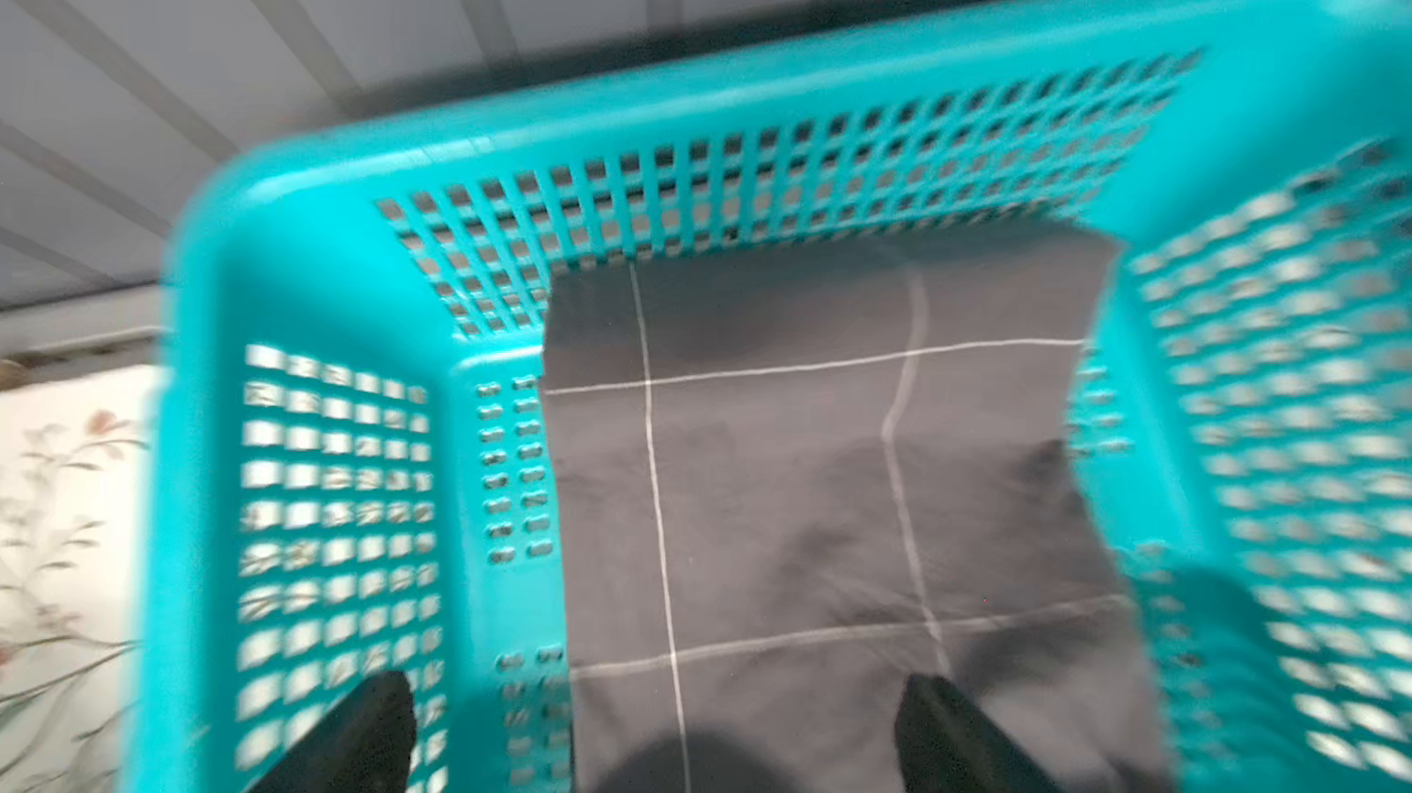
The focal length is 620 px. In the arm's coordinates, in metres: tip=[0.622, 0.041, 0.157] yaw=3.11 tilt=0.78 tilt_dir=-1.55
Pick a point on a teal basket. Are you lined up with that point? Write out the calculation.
Teal basket: pixel (1320, 392)
Going straight down, the gripper lands at: (691, 641)
Offset right in the picture ≈ 0.200 m
Offset up in the picture ≈ 0.071 m
Picture right, in the arm's axes = (cos(yaw), sin(yaw)) = (cos(3.11), sin(3.11)) = (-1.000, 0.032)
Picture up, in the arm's axes = (-sin(yaw), cos(yaw)) = (-0.032, -1.000)
Move = offset right × picture right + offset up × picture up = 0.200 × (-1.000, 0.032) + 0.071 × (-0.032, -1.000) = (-0.202, -0.065) m
Target = tip + move = (0.622, 0.041) + (-0.202, -0.065) = (0.420, -0.024) m
Length of the move = √((-0.202)² + (-0.065)²) = 0.212 m
Lined up (within 0.02 m)? 0.212 ≥ 0.02, so no
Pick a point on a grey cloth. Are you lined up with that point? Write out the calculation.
Grey cloth: pixel (849, 465)
Going straight down, the gripper lands at: (691, 641)
Offset right in the picture ≈ 0.053 m
Offset up in the picture ≈ 0.052 m
Picture right, in the arm's axes = (cos(yaw), sin(yaw)) = (cos(3.11), sin(3.11)) = (-1.000, 0.032)
Picture up, in the arm's axes = (-sin(yaw), cos(yaw)) = (-0.032, -1.000)
Move = offset right × picture right + offset up × picture up = 0.053 × (-1.000, 0.032) + 0.052 × (-0.032, -1.000) = (-0.055, -0.050) m
Target = tip + move = (0.622, 0.041) + (-0.055, -0.050) = (0.567, -0.009) m
Length of the move = √((-0.055)² + (-0.050)²) = 0.074 m
Lined up (within 0.02 m)? 0.074 ≥ 0.02, so no
